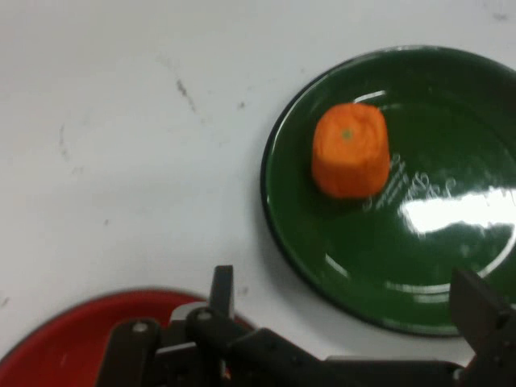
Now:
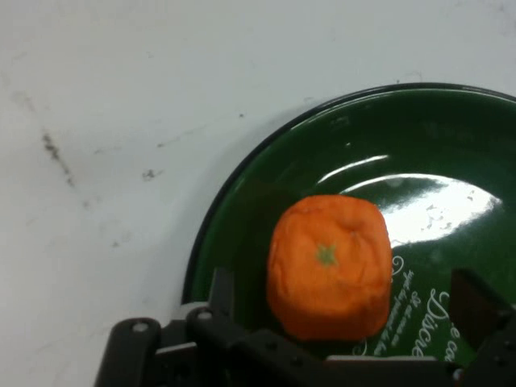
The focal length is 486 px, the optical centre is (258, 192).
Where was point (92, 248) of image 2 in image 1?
[205, 146]
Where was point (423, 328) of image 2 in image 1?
[408, 194]
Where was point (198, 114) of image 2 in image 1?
[274, 69]
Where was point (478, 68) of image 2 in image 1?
[466, 40]
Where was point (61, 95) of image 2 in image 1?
[188, 58]
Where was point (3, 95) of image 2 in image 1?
[152, 58]
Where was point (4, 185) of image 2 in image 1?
[153, 110]
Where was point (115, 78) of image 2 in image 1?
[222, 48]
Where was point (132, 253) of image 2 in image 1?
[230, 149]
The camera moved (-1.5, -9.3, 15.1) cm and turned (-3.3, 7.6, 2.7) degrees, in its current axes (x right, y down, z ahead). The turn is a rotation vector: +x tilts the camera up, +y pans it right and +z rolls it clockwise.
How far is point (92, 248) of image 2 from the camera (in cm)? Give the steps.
Same point in image 1: (205, 146)
Lens distortion: small
With the camera's turn undone = (205, 146) rotated by (3.3, -7.6, -2.7) degrees = (135, 120)
Disparity in y = 120 − 248 = -128 px
Pixels from centre = 120 − 192 = -72 px
Depth = (focal length × move down − pixels from centre × move ahead) / disparity = (486 × (-9.3) − (-72) × 15.1) / (-128) = (-4519.8 − (-1087.2)) / (-128) = -3432.6 / (-128) = 26.8 cm
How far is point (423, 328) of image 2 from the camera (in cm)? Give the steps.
Same point in image 1: (408, 194)
Lens distortion: small
With the camera's turn undone = (408, 194) rotated by (3.3, -7.6, -2.7) degrees = (339, 161)
Disparity in y = 161 − 328 = -167 px
Pixels from centre = 161 − 192 = -31 px
Depth = (focal length × move down − pixels from centre × move ahead) / disparity = (486 × (-9.3) − (-31) × 15.1) / (-167) = (-4519.8 − (-468.1)) / (-167) = -4051.7 / (-167) = 24.3 cm
